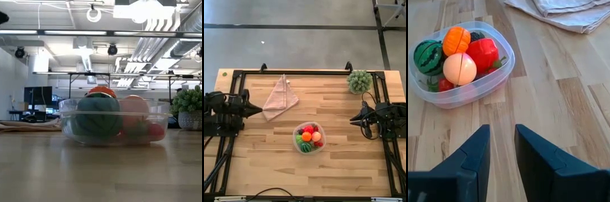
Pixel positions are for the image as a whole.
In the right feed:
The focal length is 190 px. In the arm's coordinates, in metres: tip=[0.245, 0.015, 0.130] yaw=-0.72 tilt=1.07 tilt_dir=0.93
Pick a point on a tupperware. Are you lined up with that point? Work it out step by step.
Tupperware: at (466, 98)
Going straight down, the gripper lands at: (515, 195)
Error right in the image ≈ -0.055 m
Error up in the image ≈ 0.117 m
Image right, in the arm's axes = (cos(yaw), sin(yaw)) = (cos(-0.72), sin(-0.72)) = (0.752, -0.659)
Image up, in the arm's axes = (-sin(yaw), cos(yaw)) = (0.659, 0.752)
Move = error right × image right + error up × image up = -0.055 × (0.752, -0.659) + 0.117 × (0.659, 0.752) = (0.036, 0.124) m
Target = tip + move = (0.245, 0.015) + (0.036, 0.124) = (0.281, 0.139) m
Length of the move = √(0.036² + 0.124²) = 0.129 m
Lined up (within 0.02 m)? 0.129 ≥ 0.02, so no
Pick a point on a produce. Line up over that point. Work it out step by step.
Produce: at (459, 68)
Going straight down, the gripper lands at: (515, 195)
Error right in the image ≈ -0.060 m
Error up in the image ≈ 0.148 m
Image right, in the arm's axes = (cos(yaw), sin(yaw)) = (cos(-0.72), sin(-0.72)) = (0.752, -0.659)
Image up, in the arm's axes = (-sin(yaw), cos(yaw)) = (0.659, 0.752)
Move = error right × image right + error up × image up = -0.060 × (0.752, -0.659) + 0.148 × (0.659, 0.752) = (0.052, 0.151) m
Target = tip + move = (0.245, 0.015) + (0.052, 0.151) = (0.297, 0.166) m
Length of the move = √(0.052² + 0.151²) = 0.160 m
Lined up already (within 0.02 m)? 0.160 ≥ 0.02, so no
